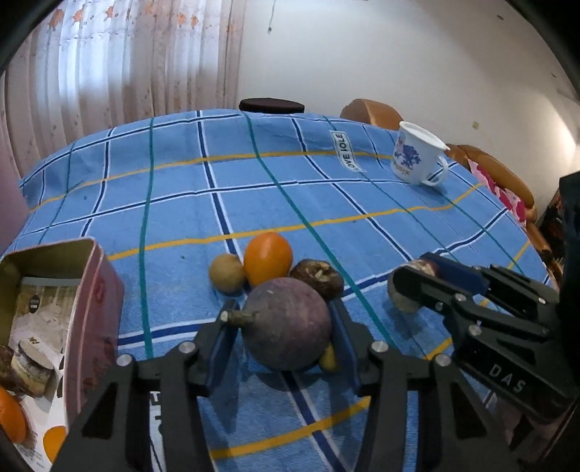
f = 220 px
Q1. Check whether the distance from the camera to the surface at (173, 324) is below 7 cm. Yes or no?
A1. No

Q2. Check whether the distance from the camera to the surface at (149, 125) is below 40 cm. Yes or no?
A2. Yes

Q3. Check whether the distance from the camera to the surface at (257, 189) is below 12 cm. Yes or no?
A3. No

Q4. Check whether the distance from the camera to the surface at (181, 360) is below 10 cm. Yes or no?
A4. Yes

